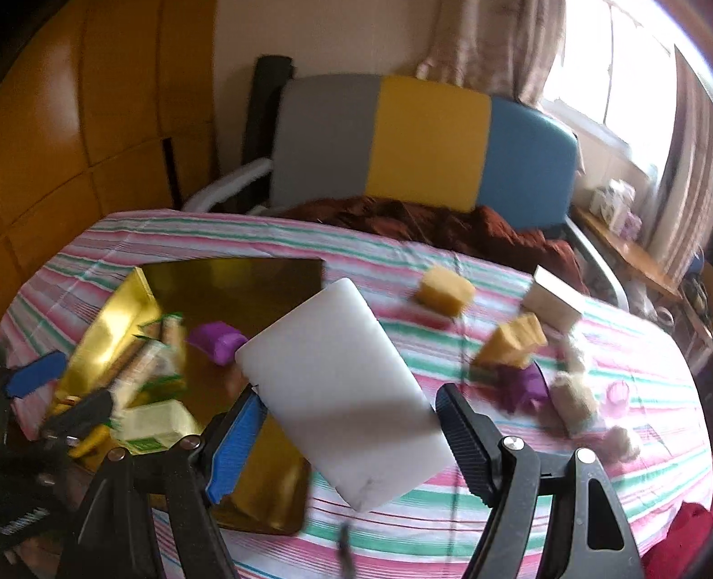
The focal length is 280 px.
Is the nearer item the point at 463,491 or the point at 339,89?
the point at 463,491

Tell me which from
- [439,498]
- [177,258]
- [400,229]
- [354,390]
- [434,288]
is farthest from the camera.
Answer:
[400,229]

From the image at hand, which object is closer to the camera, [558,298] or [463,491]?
[463,491]

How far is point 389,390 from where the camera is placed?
0.104 metres

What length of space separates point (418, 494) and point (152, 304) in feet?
1.294

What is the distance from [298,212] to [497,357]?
61.7 cm

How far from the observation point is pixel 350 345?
104 millimetres

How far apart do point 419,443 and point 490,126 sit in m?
0.992

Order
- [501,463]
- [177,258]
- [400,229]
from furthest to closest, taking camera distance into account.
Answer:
1. [400,229]
2. [177,258]
3. [501,463]

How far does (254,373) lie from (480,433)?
86mm

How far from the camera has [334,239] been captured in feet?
1.507

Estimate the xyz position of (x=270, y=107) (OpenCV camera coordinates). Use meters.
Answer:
(-0.344, -0.755, 0.923)

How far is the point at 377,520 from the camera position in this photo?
15.5cm

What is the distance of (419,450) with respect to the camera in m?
0.102

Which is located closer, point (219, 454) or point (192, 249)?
point (219, 454)

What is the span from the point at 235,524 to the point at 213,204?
78.4 cm

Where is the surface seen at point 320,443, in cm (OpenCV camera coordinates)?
(-1.4, 6.2, 9.9)

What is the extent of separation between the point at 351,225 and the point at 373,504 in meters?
0.609

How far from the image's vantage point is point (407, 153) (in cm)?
84.5

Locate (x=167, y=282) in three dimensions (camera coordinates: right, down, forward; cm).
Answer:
(-26.0, -1.4, 32.0)

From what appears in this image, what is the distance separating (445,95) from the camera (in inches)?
29.16

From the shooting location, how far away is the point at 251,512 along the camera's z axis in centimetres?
15.0

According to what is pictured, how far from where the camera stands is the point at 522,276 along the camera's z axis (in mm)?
446
